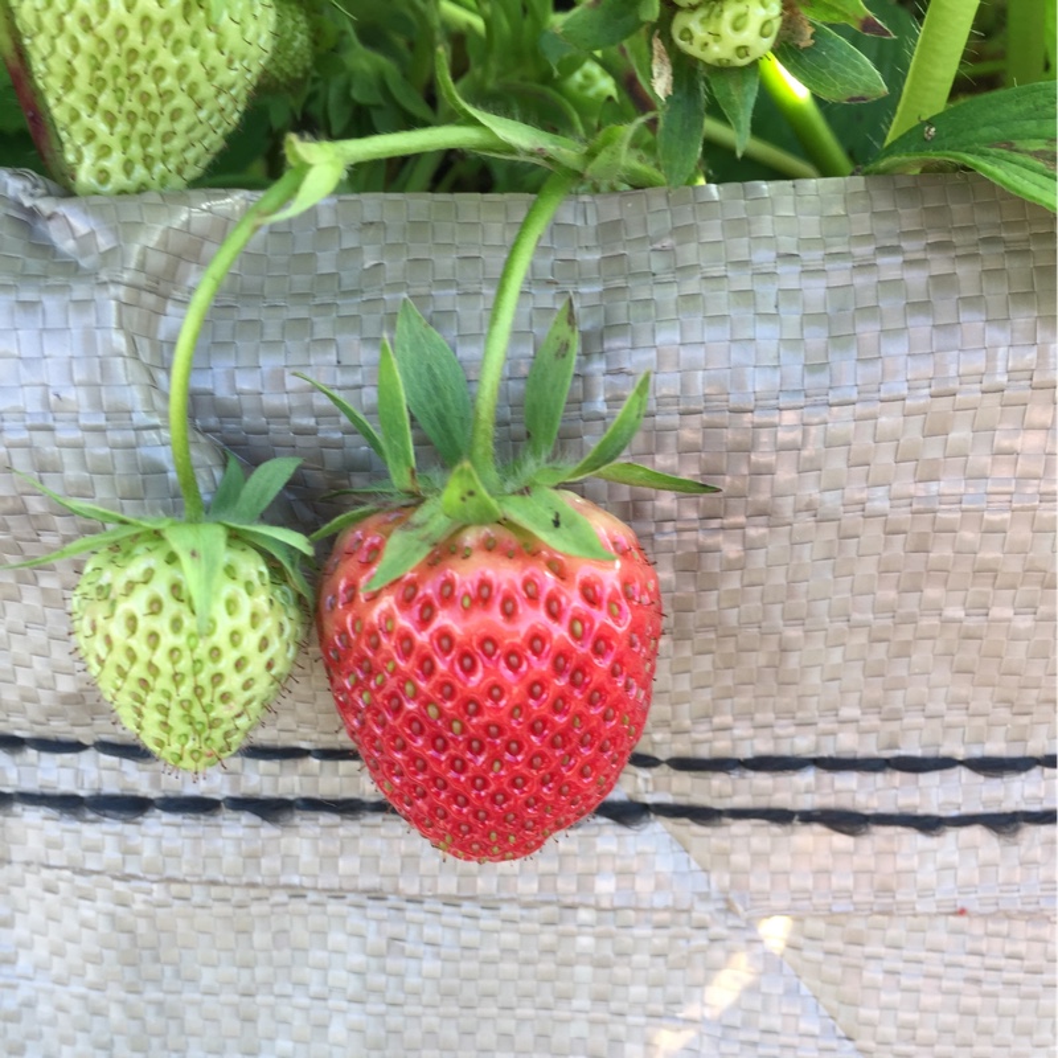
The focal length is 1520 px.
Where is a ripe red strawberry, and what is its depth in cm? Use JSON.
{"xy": [489, 598], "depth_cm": 16.2}
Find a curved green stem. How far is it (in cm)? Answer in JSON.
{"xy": [196, 328], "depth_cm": 15.6}
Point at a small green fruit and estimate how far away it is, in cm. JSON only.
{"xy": [172, 647], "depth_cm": 16.1}
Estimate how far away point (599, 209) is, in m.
0.19
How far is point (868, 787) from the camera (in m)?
0.21
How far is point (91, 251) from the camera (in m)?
0.18
